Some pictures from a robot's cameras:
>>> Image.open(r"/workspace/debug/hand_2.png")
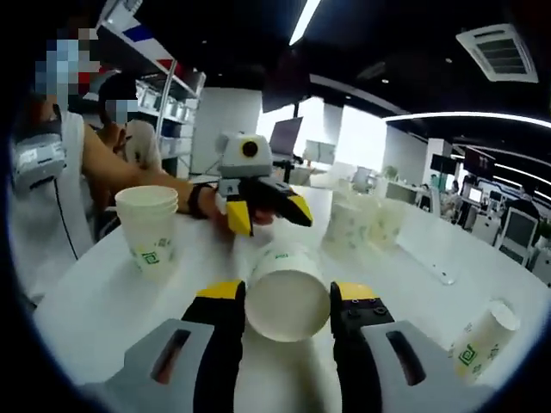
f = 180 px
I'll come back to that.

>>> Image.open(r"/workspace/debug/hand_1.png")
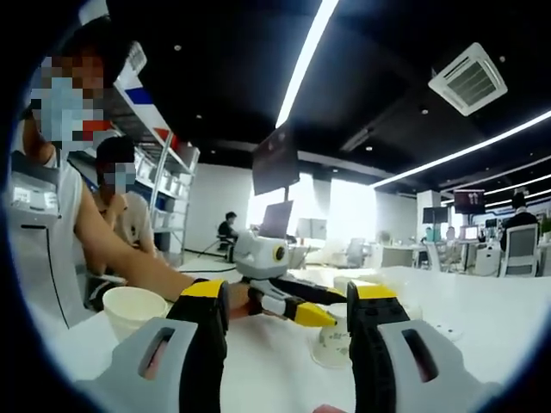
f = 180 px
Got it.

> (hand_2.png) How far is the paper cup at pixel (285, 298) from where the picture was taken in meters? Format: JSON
{"value_m": 0.09}
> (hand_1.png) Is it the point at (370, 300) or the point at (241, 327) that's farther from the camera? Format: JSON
{"value": "point at (241, 327)"}
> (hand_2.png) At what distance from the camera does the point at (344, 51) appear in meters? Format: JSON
{"value_m": 2.28}
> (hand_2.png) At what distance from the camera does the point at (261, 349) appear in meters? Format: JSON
{"value_m": 0.11}
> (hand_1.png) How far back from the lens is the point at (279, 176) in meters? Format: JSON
{"value_m": 0.99}
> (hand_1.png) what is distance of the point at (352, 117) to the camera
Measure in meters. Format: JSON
{"value_m": 2.92}
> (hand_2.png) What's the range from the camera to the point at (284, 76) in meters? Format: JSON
{"value_m": 0.85}
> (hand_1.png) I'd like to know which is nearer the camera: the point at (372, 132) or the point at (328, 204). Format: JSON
{"value": "point at (372, 132)"}
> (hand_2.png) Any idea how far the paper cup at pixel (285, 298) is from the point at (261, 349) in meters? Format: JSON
{"value_m": 0.07}
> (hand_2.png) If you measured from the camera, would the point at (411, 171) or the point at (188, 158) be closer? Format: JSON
{"value": "point at (188, 158)"}
